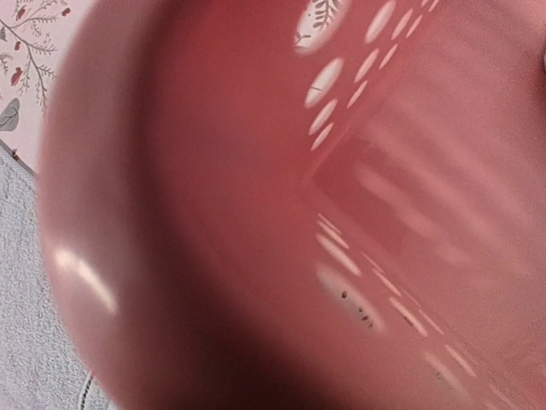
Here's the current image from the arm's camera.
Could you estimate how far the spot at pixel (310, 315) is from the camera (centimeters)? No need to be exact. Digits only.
10

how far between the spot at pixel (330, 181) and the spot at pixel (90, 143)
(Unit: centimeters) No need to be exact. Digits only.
10

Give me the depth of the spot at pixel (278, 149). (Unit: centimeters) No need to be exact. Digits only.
10

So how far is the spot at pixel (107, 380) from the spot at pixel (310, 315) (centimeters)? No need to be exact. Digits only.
10

